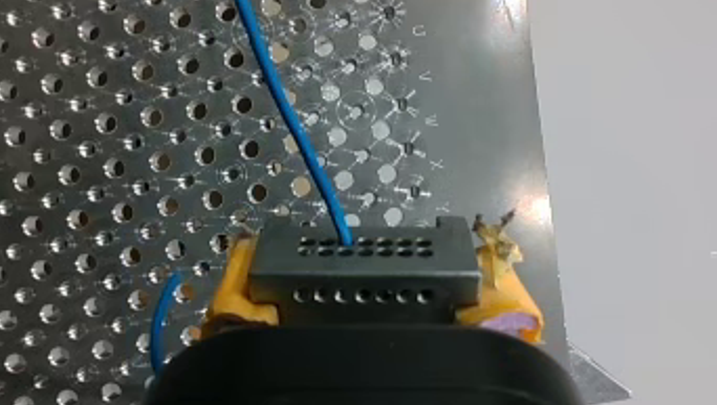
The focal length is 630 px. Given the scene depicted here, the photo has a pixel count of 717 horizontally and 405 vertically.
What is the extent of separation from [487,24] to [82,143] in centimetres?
19.3

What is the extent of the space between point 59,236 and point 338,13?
0.535ft

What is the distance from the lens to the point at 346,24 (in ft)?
0.969

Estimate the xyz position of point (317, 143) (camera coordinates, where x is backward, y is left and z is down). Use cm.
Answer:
(-29.5, 1.9, -2.7)

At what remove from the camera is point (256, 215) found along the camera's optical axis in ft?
0.966

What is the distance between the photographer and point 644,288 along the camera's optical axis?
0.309 metres

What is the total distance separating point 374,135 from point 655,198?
140 millimetres

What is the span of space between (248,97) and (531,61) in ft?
0.435

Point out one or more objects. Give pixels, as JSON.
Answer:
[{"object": "blue cable", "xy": [281, 101]}, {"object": "black connector", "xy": [363, 263]}]

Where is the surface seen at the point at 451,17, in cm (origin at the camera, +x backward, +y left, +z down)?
(-29.6, -4.3, -8.5)

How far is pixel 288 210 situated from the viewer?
0.295 metres

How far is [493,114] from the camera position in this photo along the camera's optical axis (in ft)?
0.977

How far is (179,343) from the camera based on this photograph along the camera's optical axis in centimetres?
29.5

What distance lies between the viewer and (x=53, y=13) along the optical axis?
28.9 centimetres

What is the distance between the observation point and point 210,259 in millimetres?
294
